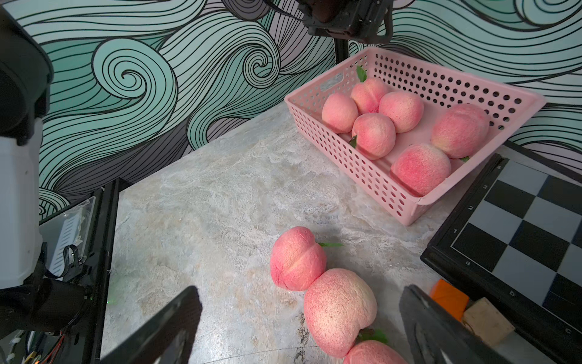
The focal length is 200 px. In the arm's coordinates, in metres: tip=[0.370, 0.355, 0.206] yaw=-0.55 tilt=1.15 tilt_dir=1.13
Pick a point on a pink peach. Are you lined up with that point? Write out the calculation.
Pink peach: at (401, 104)
Going straight down, the gripper lands at: (329, 327)
Error right in the image ≈ 0.155 m
Error up in the image ≈ 0.310 m
Image right, in the arm's axes = (cos(yaw), sin(yaw)) = (cos(-0.55), sin(-0.55)) = (0.853, -0.523)
Image up, in the arm's axes = (-sin(yaw), cos(yaw)) = (0.523, 0.853)
Move = error right × image right + error up × image up = 0.155 × (0.853, -0.523) + 0.310 × (0.523, 0.853) = (0.294, 0.183) m
New position = tip + move = (0.370, 0.355) + (0.294, 0.183) = (0.664, 0.538) m
Distance to move = √(0.294² + 0.183²) = 0.346 m
Lined up (within 0.02 m)? 0.346 ≥ 0.02, so no
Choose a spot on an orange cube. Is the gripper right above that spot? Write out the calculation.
Orange cube: at (447, 296)
Going straight down, the gripper lands at: (329, 327)
Error right in the image ≈ 0.128 m
Error up in the image ≈ 0.029 m
Image right, in the arm's axes = (cos(yaw), sin(yaw)) = (cos(-0.55), sin(-0.55)) = (0.853, -0.523)
Image up, in the arm's axes = (-sin(yaw), cos(yaw)) = (0.523, 0.853)
Move = error right × image right + error up × image up = 0.128 × (0.853, -0.523) + 0.029 × (0.523, 0.853) = (0.124, -0.042) m
New position = tip + move = (0.370, 0.355) + (0.124, -0.042) = (0.494, 0.313) m
Distance to move = √(0.124² + (-0.042)²) = 0.131 m
Lined up (within 0.02 m)? 0.131 ≥ 0.02, so no
